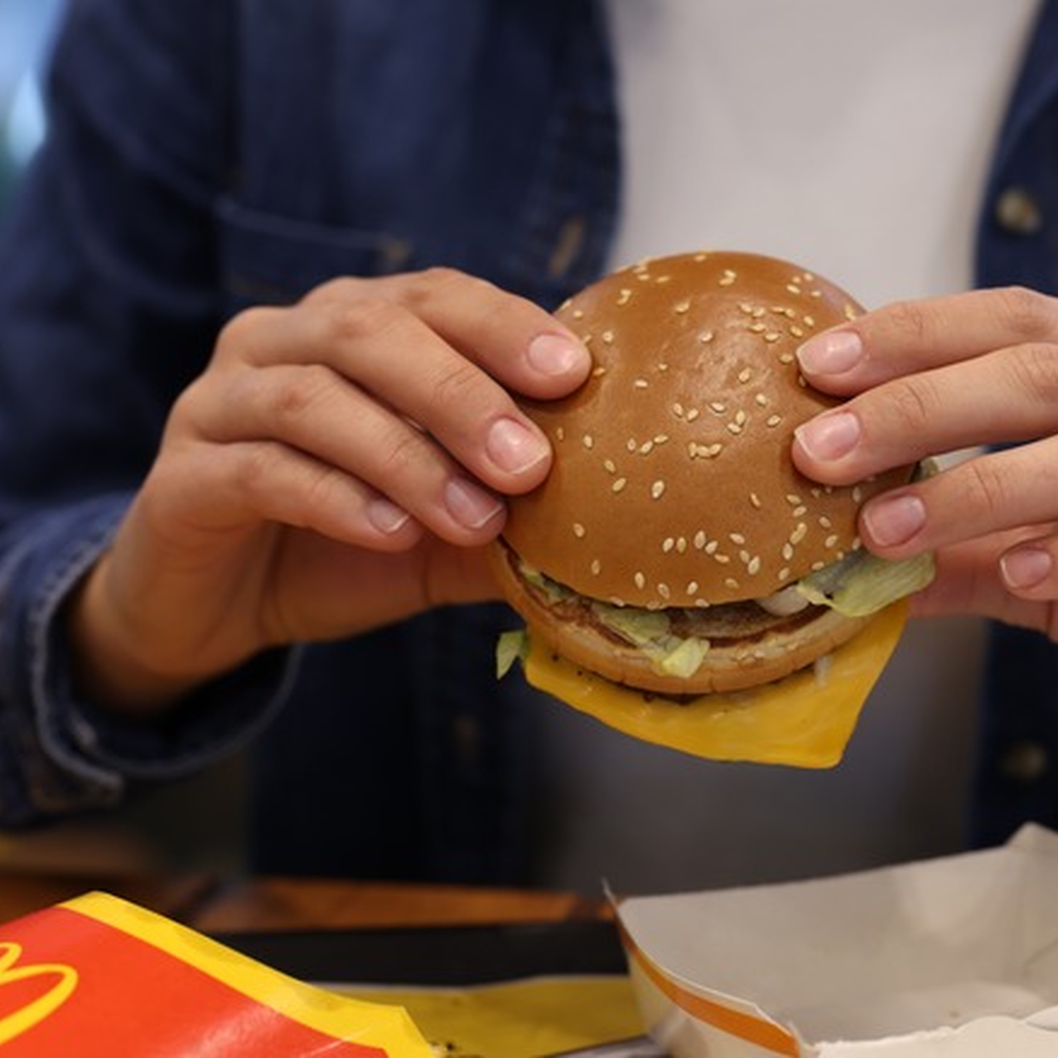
Am I right that the hamburger is wider than 60 millimeters? Reply YES or NO.

YES.

Give an estimate of the overall length of the bottom bun of burger at 699,629. I need it in mm. A rough figure will do.

85 millimeters.

Based on this photo, what's the distance between the melted cheese slice at 747,713 and the hamburger at 699,522, in mm? A rough figure will do.

51 millimeters.

